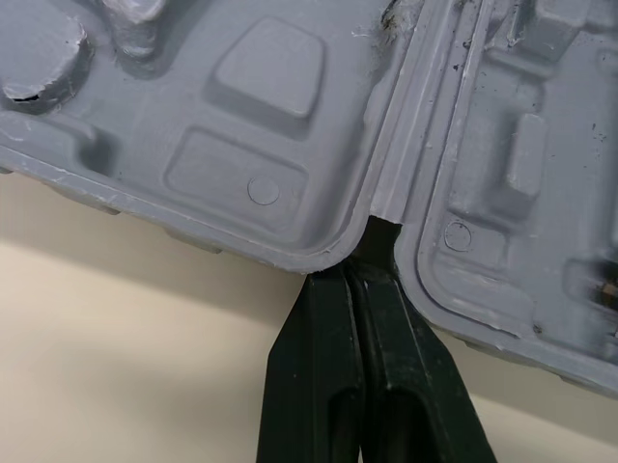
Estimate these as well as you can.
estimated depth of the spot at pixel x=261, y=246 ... 3.0 in
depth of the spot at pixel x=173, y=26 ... 3.8 in
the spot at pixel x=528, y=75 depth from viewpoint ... 4.6 in
